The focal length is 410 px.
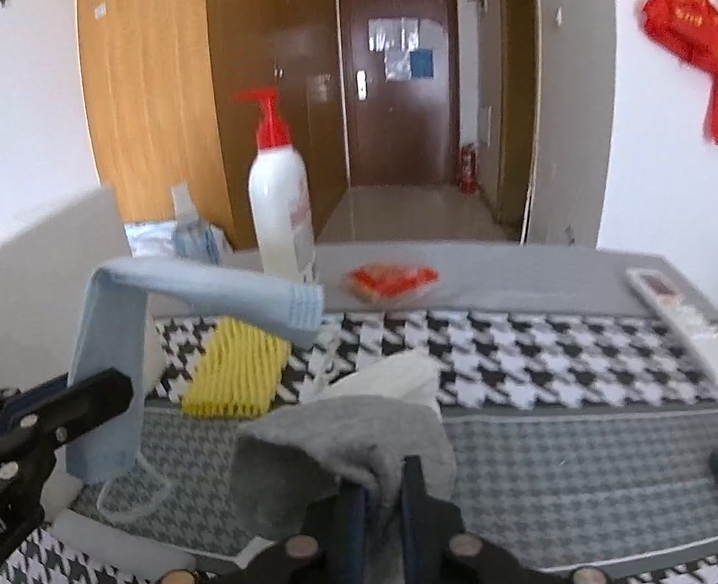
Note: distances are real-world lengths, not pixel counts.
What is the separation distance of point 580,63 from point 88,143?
1886 mm

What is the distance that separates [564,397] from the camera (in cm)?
24.9

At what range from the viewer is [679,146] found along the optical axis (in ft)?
3.169

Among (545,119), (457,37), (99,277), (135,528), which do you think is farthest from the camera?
(457,37)

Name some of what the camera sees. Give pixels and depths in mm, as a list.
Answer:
- tall wooden wardrobe [148, 64]: 1165 mm
- dark brown door [396, 83]: 3371 mm
- pale tiled floor [414, 213]: 3032 mm

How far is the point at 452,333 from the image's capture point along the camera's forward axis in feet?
1.066

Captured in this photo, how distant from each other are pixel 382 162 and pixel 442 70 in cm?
106.6

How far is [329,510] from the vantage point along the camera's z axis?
8.3cm

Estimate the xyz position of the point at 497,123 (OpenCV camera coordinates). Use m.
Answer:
(0.946, -1.227, 2.599)

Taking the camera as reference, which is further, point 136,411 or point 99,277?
point 136,411

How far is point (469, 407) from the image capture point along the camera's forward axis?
25.0cm

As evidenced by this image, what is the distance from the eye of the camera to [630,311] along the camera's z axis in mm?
339

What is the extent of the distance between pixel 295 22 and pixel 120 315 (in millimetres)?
2499

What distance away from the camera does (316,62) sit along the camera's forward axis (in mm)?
2534

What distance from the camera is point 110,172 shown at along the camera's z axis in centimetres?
138.4

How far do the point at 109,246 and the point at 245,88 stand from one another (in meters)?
1.501

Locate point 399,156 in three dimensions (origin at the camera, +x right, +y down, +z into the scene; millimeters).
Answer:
(364, -1294, 3696)

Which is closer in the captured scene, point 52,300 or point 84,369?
point 84,369
